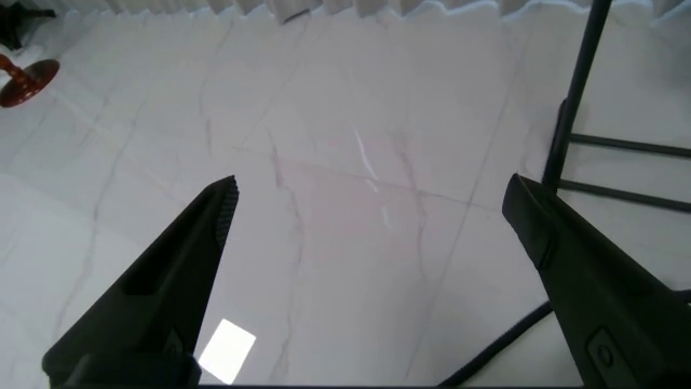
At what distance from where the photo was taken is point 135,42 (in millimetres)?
1946

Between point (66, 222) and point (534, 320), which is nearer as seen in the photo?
point (534, 320)

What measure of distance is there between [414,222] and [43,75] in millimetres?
2397

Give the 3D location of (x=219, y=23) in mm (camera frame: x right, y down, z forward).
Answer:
(-625, -868, 1771)

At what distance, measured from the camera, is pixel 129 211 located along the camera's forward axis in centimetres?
124.9

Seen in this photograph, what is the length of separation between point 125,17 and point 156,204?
162.7 centimetres

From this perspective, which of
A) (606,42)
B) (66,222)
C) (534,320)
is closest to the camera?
(534,320)

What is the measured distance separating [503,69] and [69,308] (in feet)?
5.078

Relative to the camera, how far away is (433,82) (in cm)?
113.5

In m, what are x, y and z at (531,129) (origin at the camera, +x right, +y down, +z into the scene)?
(0.507, -0.176, 0.942)

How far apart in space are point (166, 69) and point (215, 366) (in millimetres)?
1424

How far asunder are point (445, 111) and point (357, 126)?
10.75 inches

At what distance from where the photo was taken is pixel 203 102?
4.798ft

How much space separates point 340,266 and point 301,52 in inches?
37.26

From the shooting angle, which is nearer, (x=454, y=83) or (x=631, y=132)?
(x=631, y=132)

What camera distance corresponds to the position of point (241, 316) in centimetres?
91.5

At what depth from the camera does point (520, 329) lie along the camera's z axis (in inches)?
28.06

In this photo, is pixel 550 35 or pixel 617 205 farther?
pixel 550 35

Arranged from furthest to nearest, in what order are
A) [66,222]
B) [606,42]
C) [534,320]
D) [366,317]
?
[66,222] > [606,42] > [366,317] > [534,320]

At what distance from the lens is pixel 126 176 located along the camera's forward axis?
135.3 centimetres

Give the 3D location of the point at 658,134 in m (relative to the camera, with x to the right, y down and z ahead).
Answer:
(0.753, -0.144, 0.834)

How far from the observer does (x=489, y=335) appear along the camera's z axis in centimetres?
72.5

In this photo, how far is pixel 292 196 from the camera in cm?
106.8
